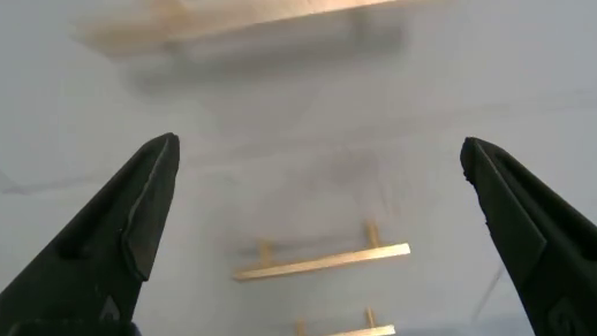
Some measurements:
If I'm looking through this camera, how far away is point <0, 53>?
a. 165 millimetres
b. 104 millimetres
a. 165 millimetres
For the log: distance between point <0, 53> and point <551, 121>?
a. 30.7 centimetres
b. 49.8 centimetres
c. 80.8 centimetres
a. 30.7 centimetres
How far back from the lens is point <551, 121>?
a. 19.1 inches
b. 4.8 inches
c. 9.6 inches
c. 9.6 inches
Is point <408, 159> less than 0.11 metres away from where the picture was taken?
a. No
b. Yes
a. No
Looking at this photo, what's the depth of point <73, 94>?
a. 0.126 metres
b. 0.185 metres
b. 0.185 metres
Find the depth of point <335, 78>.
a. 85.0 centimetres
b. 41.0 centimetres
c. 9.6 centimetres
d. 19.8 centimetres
d. 19.8 centimetres
